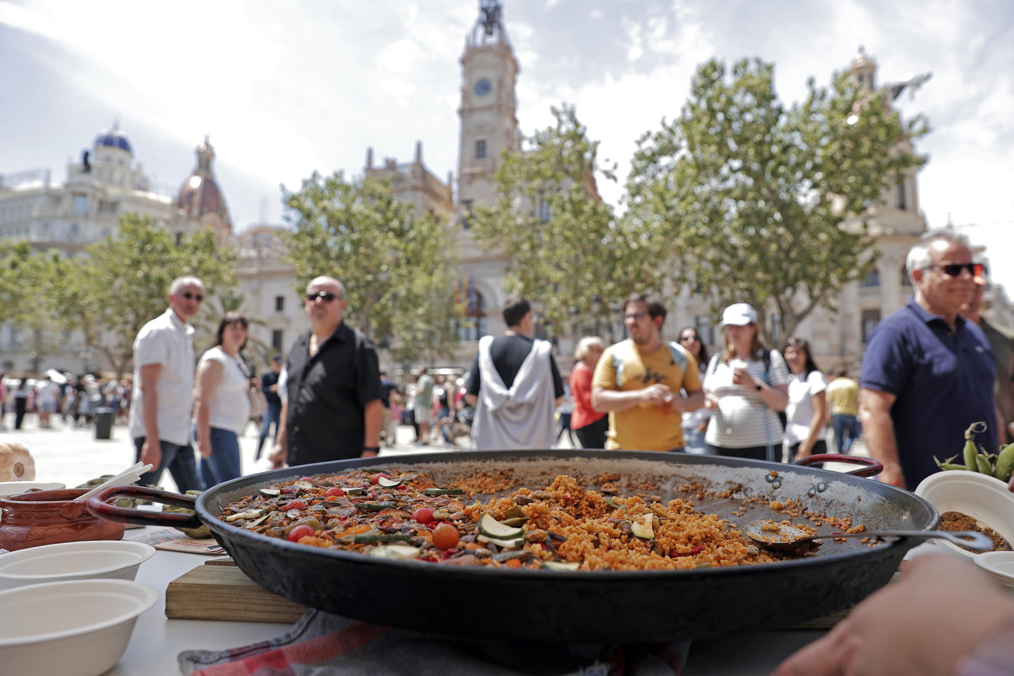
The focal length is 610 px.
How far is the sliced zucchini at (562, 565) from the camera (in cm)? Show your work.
Edges: (541, 565), (579, 566)
Physical size ~ 6.8 cm
Size in the image = sqrt((579 - 541)**2 + (566 - 565)**2) = 38 px
Distance = focal length * physical size / size in the image = 610 * 6.8 / 38 = 109.2 cm
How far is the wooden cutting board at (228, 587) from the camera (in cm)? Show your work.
Edges: (166, 602), (308, 608)
Physical size ~ 29.2 cm
Size in the image = sqrt((308 - 166)**2 + (608 - 602)**2) = 142 px
Distance = focal length * physical size / size in the image = 610 * 29.2 / 142 = 125.4 cm
